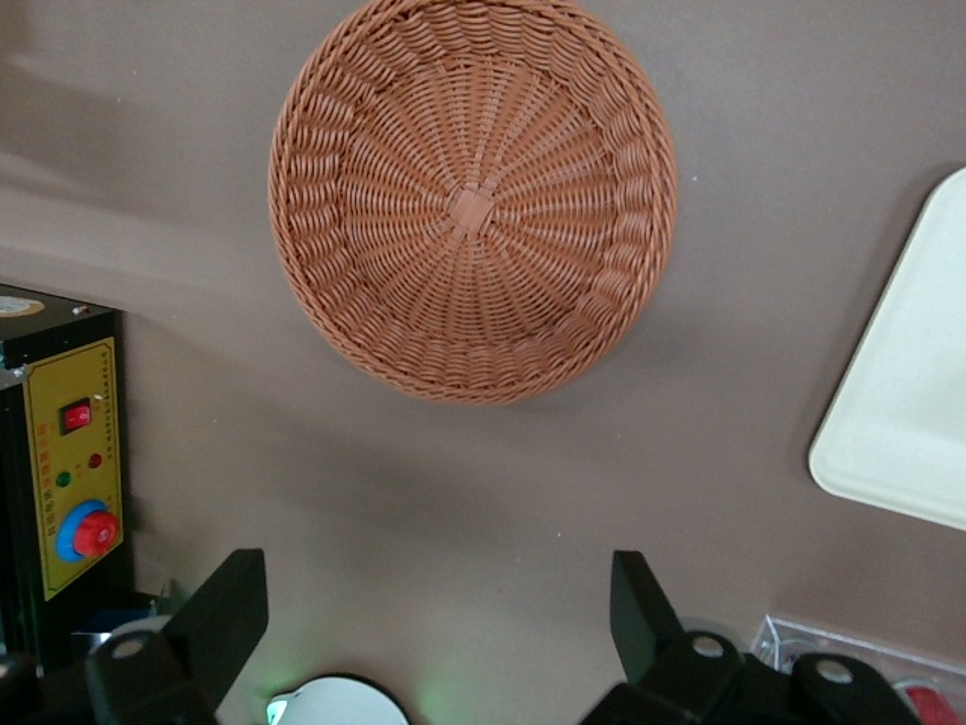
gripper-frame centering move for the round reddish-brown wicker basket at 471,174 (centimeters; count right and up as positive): (0.2, 15.2)
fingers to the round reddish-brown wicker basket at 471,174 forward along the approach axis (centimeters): 31.3
